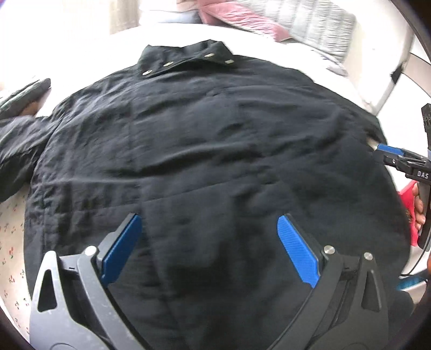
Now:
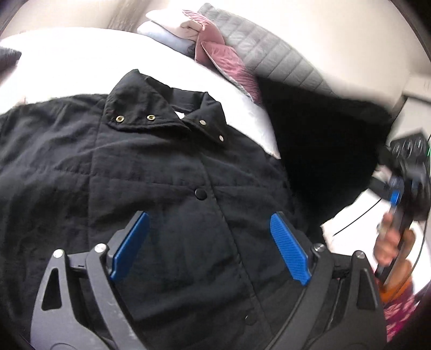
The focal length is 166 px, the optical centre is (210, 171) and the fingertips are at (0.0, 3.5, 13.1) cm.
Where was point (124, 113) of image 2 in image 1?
[149, 68]
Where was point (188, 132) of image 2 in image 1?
[199, 64]
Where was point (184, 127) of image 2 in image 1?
[193, 61]
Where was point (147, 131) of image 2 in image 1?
[168, 71]
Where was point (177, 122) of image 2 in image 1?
[186, 59]
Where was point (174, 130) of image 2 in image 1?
[187, 65]
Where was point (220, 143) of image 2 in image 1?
[228, 65]
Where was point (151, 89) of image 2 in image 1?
[163, 50]
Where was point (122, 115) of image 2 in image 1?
[148, 70]
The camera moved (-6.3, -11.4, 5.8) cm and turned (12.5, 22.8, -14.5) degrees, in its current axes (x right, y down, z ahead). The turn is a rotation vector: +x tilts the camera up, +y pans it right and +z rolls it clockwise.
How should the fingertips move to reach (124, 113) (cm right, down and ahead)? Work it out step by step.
In image 1: (149, 68)
Lens distortion: too large to triangulate
Estimated depth ≈ 21.8 cm
Right of the camera ≈ -13.0 cm
Down from the camera ≈ -8.8 cm
Offset = (right, down, depth) − fingertips = (-13.0, -8.8, 21.8) − (0.0, 3.5, 13.1) = (-13.0, -12.3, 8.7) cm
Between the fingers? no
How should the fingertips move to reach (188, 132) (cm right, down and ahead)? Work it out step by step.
In image 1: (199, 64)
Lens distortion: too large to triangulate
Estimated depth ≈ 26.8 cm
Right of the camera ≈ -3.6 cm
Down from the camera ≈ -6.5 cm
Offset = (right, down, depth) − fingertips = (-3.6, -6.5, 26.8) − (0.0, 3.5, 13.1) = (-3.6, -10.0, 13.7) cm
Between the fingers? no
